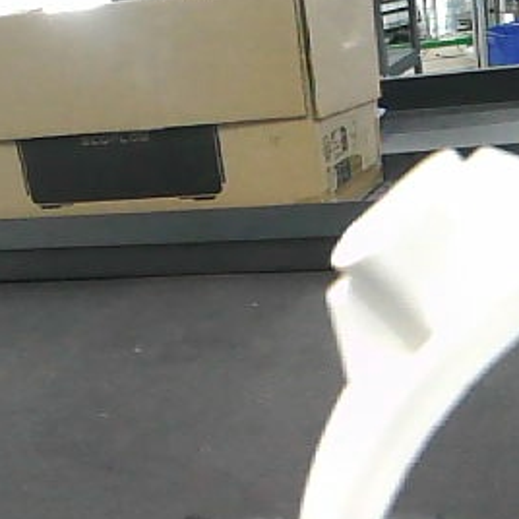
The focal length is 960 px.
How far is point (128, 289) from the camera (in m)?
1.07
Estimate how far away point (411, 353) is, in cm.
9.6
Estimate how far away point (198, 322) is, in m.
0.96
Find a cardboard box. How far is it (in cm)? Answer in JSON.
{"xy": [233, 95], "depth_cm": 98.6}
